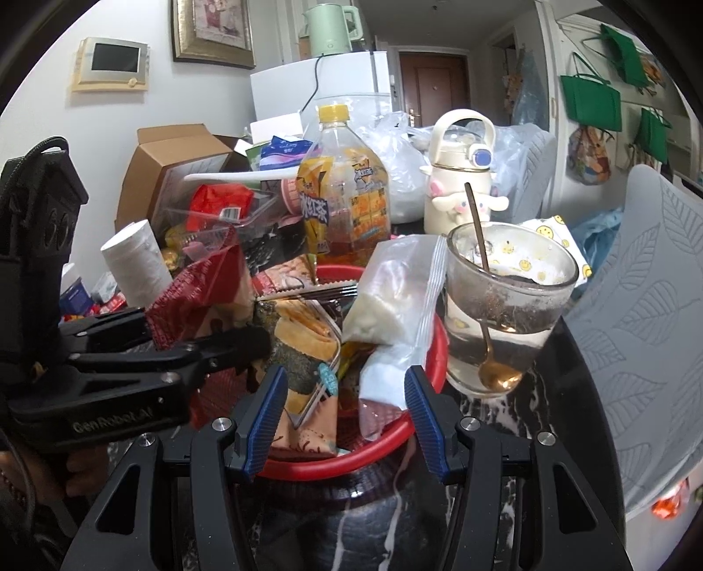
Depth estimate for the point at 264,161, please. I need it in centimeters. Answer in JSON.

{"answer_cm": 50.5}

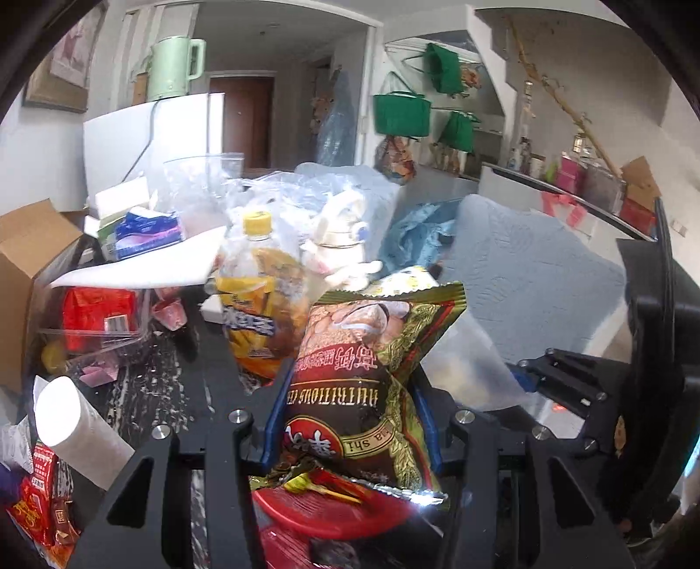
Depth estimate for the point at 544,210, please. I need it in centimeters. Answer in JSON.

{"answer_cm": 112.4}

